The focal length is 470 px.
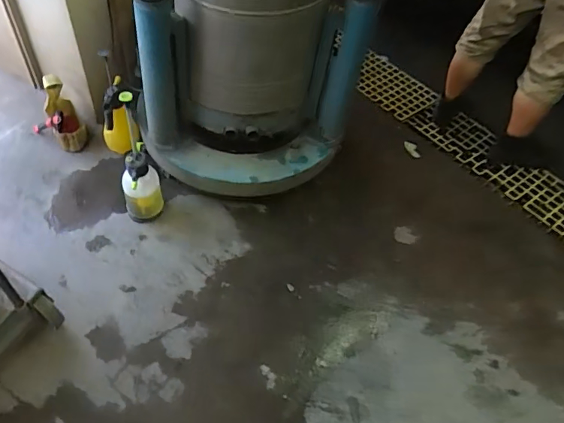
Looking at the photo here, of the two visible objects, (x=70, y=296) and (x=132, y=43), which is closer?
(x=70, y=296)

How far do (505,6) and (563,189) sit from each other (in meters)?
0.708

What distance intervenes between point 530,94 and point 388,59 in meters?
0.712

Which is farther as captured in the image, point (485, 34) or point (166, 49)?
point (485, 34)

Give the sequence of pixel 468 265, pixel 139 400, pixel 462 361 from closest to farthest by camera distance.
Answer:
1. pixel 139 400
2. pixel 462 361
3. pixel 468 265

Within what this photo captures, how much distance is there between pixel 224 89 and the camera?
148.2 centimetres

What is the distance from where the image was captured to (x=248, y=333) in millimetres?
1433

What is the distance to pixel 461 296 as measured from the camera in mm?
1593

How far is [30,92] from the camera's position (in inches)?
71.77

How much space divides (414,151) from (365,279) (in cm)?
63.3

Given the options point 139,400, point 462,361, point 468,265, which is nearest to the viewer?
point 139,400

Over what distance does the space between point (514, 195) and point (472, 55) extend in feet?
1.753

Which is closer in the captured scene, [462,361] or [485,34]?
[462,361]

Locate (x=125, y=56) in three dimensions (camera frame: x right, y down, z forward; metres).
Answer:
(-0.566, -0.559, 1.603)

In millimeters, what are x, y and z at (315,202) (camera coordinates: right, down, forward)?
(116, -36, 1731)

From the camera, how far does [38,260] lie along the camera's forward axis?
56.62 inches

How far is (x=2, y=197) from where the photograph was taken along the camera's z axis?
155.0 centimetres

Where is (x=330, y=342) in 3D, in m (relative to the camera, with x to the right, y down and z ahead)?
(0.133, 0.381, 1.447)

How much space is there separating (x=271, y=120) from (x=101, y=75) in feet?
2.244

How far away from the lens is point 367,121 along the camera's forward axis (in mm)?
2013

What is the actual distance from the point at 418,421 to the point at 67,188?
52.24 inches

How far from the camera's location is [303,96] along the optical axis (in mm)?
1549

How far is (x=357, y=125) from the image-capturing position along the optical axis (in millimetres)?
1987
